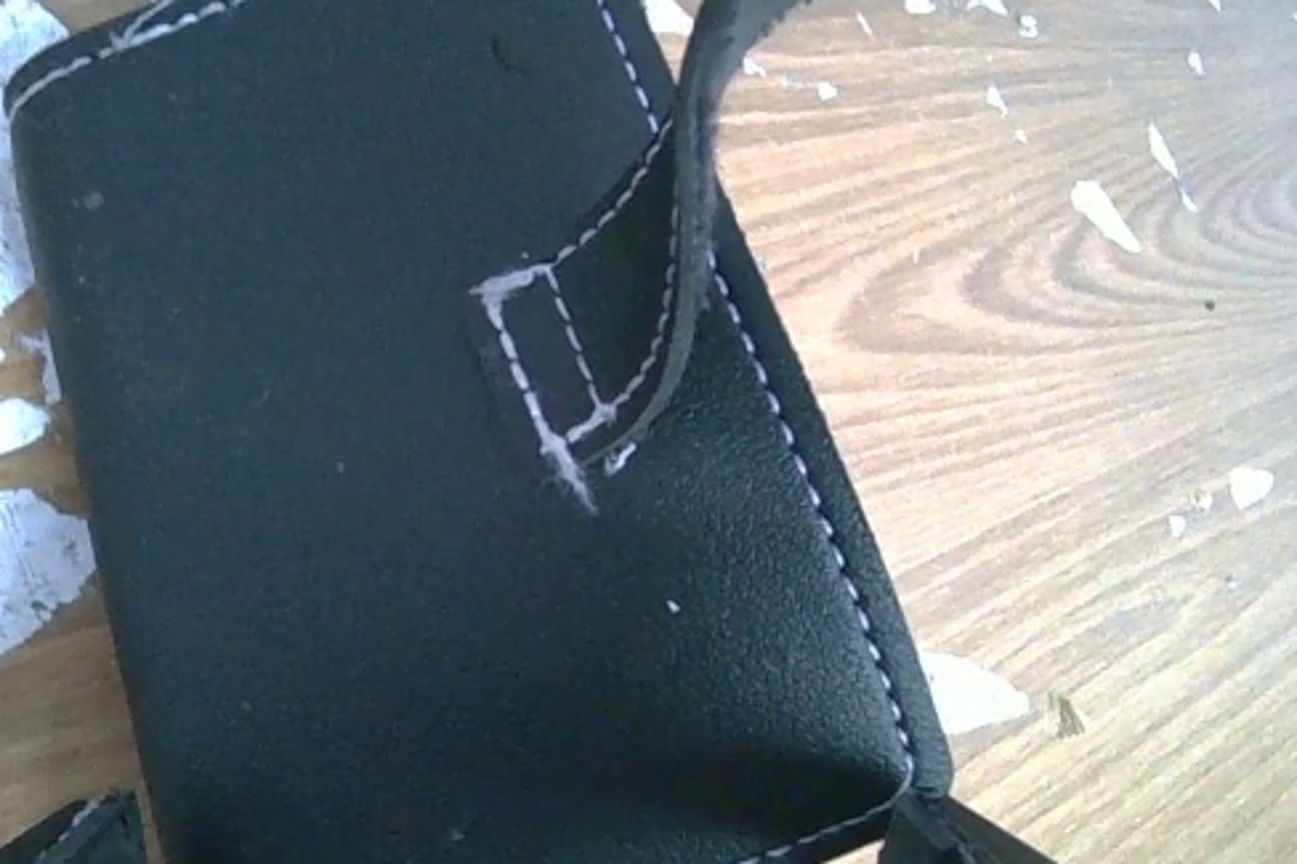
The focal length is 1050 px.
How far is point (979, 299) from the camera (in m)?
0.20
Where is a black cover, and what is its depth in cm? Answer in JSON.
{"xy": [493, 703], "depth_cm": 9.7}
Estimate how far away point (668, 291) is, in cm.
9.5
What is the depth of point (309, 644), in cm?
9.9
